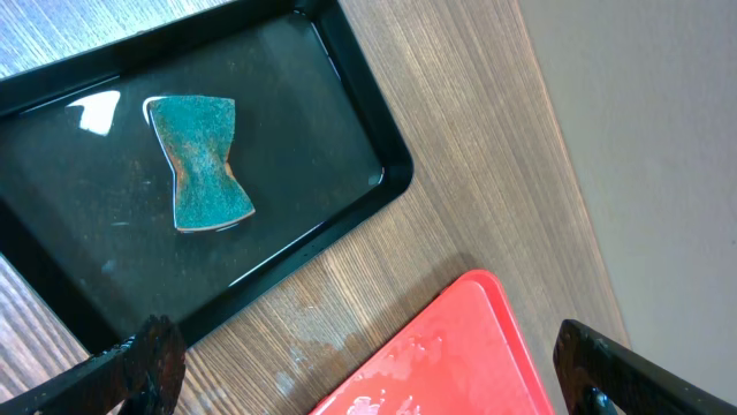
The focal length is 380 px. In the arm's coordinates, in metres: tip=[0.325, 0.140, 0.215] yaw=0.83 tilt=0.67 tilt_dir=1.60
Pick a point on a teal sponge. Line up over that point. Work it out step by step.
Teal sponge: at (192, 119)
Where the gripper would land: (224, 248)
Offset right in the image ≈ -0.026 m
Offset up in the image ≈ 0.092 m
Image right, in the arm's axes = (cos(yaw), sin(yaw)) = (cos(0.83), sin(0.83)) = (0.675, 0.738)
Image up, in the arm's axes = (-sin(yaw), cos(yaw)) = (-0.738, 0.675)
Move = offset right · image right + offset up · image up = -0.026 · (0.675, 0.738) + 0.092 · (-0.738, 0.675) = (-0.085, 0.043) m
Goal = tip + move = (0.325, 0.140) + (-0.085, 0.043) = (0.240, 0.183) m
Distance to move = √((-0.085)² + 0.043²) = 0.095 m
Lined up before moving (within 0.02 m)? 0.095 ≥ 0.02, so no
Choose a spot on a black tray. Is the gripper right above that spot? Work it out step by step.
Black tray: at (265, 52)
Where the gripper would land: (224, 248)
Offset right in the image ≈ 0.031 m
Offset up in the image ≈ 0.159 m
Image right, in the arm's axes = (cos(yaw), sin(yaw)) = (cos(0.83), sin(0.83)) = (0.675, 0.738)
Image up, in the arm's axes = (-sin(yaw), cos(yaw)) = (-0.738, 0.675)
Move = offset right · image right + offset up · image up = 0.031 · (0.675, 0.738) + 0.159 · (-0.738, 0.675) = (-0.096, 0.130) m
Goal = tip + move = (0.325, 0.140) + (-0.096, 0.130) = (0.229, 0.270) m
Distance to move = √((-0.096)² + 0.130²) = 0.162 m
Lined up (within 0.02 m)? 0.162 ≥ 0.02, so no
